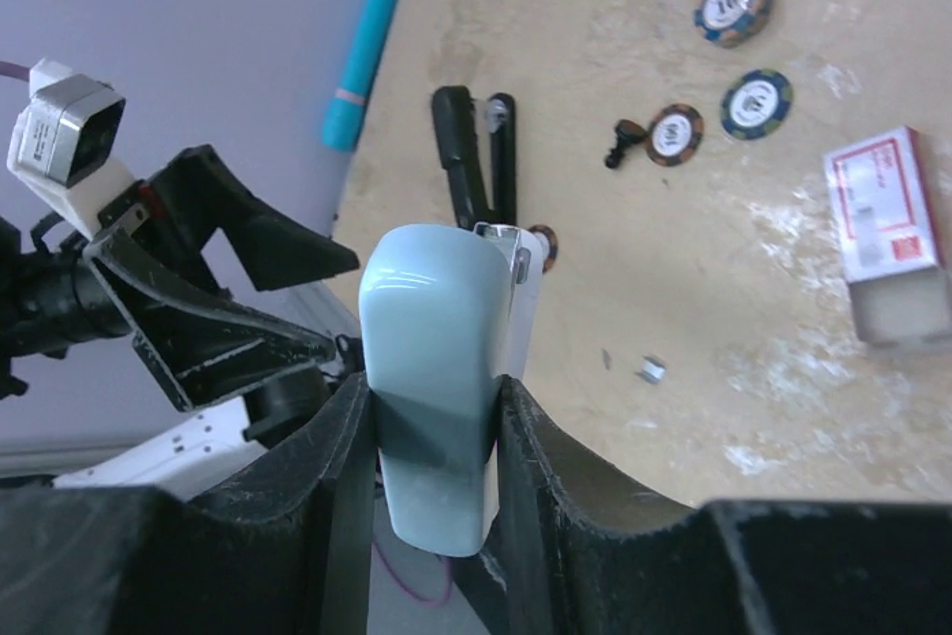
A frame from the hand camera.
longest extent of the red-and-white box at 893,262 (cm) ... 10.2
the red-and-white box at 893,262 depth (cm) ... 27.4
